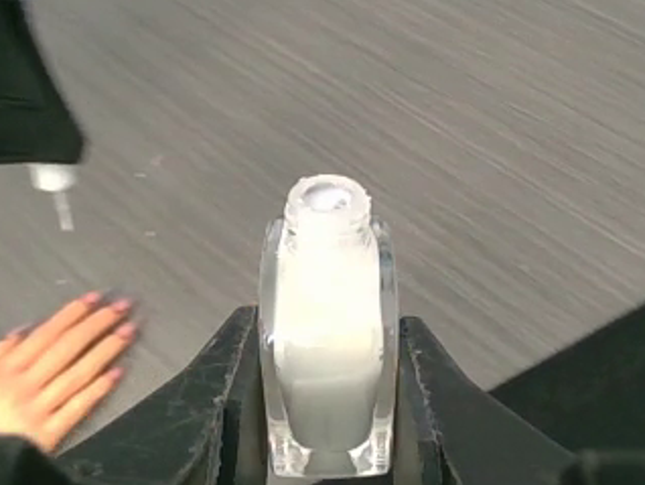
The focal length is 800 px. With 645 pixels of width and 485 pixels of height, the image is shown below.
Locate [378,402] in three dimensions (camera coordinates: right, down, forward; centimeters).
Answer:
(0.9, 2.5, 12.2)

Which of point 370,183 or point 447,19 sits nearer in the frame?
point 370,183

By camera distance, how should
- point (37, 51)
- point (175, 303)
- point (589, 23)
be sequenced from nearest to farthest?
point (37, 51) < point (175, 303) < point (589, 23)

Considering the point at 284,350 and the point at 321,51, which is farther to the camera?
the point at 321,51

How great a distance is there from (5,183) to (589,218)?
17.73 inches

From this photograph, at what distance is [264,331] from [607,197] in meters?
0.478

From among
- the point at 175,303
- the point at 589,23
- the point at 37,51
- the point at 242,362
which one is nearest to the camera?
the point at 242,362

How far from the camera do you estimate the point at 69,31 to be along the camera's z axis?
71.6 cm

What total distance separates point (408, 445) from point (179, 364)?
45.4 centimetres

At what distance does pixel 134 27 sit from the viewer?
706 mm

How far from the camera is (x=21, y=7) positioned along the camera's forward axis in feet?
0.927

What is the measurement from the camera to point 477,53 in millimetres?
629

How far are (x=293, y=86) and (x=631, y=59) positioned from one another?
0.872 feet

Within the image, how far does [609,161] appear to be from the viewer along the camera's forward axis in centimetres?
56.1

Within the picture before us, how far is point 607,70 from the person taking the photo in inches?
23.64

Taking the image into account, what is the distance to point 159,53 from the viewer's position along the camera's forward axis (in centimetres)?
68.5

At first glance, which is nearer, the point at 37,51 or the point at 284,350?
the point at 284,350

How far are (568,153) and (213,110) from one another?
0.916ft

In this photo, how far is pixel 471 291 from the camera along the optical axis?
1.740ft

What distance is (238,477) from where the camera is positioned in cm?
9.1

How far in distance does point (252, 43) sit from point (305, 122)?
0.100m

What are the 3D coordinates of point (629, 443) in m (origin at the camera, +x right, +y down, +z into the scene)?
(0.180, 0.118, 0.458)

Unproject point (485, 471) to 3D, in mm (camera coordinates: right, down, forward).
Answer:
(15, 22, 74)
